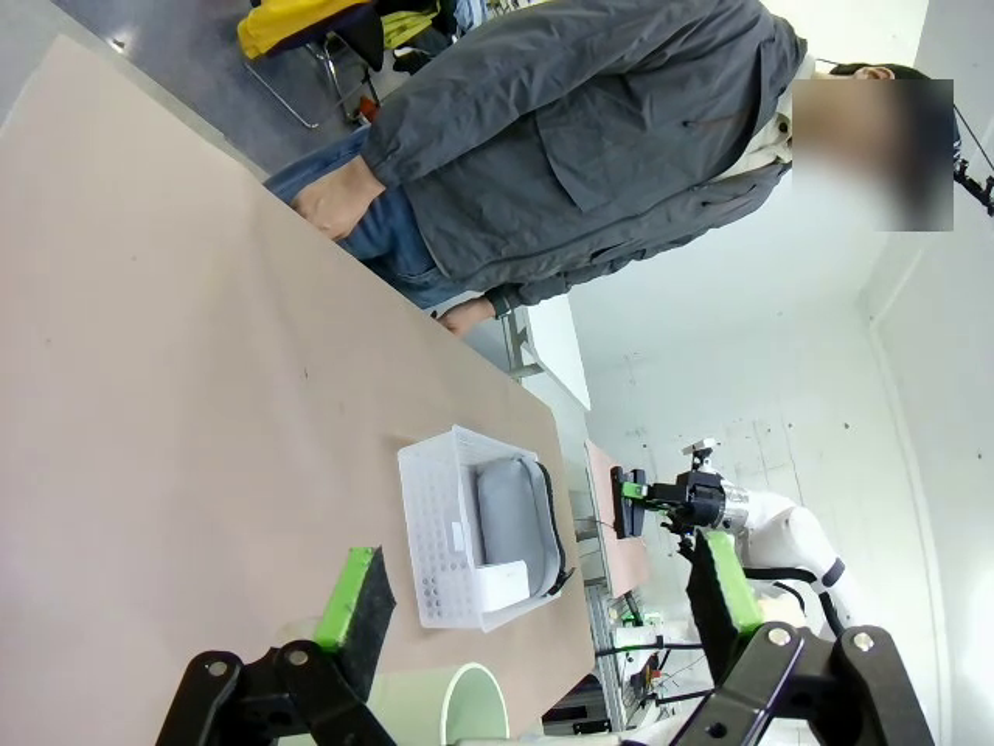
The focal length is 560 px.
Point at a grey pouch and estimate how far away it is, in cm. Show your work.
Pixel: (513, 485)
Endpoints: (501, 461), (537, 596)
Apparent size = sqrt((537 - 501)^2 + (596 - 461)^2) = 140 px
Physical size ≈ 18.4 cm
Depth = focal length * physical size / apparent size = 560 * 18.4 / 140 = 73.6 cm
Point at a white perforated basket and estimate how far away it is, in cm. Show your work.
Pixel: (440, 467)
Endpoints: (463, 430), (486, 629)
Apparent size = sqrt((486 - 463)^2 + (629 - 430)^2) = 200 px
Physical size ≈ 21.4 cm
Depth = focal length * physical size / apparent size = 560 * 21.4 / 200 = 59.9 cm
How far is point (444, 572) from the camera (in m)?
0.55
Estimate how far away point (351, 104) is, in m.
2.54
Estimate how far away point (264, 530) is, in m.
0.38
